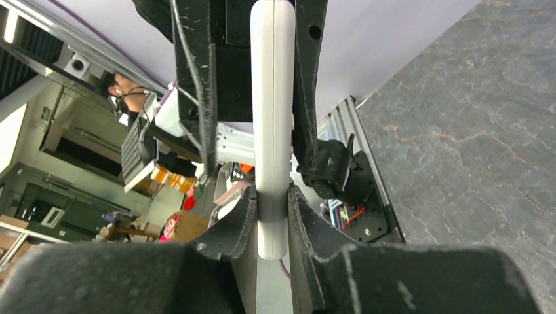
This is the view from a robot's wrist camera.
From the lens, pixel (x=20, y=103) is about 3.737 meters away.
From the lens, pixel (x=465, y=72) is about 0.488 meters away.
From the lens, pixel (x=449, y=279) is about 0.031 meters away.
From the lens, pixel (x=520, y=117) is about 0.381 meters away.
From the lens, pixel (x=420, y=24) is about 0.625 meters away.
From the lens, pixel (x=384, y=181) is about 0.515 meters away.
